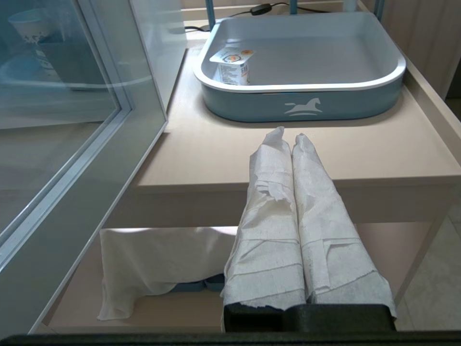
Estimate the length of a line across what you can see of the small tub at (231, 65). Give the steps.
True size ~ 5.5 cm
Opposite edges: (215, 62), (248, 68)
Apparent size = sqrt((248 - 215)**2 + (68 - 62)**2) = 34 px
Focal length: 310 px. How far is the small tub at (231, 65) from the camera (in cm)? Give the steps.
Distance from the camera = focal length * true size / apparent size = 310 * 5.5 / 34 = 50.1 cm
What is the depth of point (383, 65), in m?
0.558
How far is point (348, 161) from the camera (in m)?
0.419
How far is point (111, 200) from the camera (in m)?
0.357
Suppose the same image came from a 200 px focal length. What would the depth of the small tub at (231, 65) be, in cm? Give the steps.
Distance from the camera = focal length * true size / apparent size = 200 * 5.5 / 34 = 32.4 cm
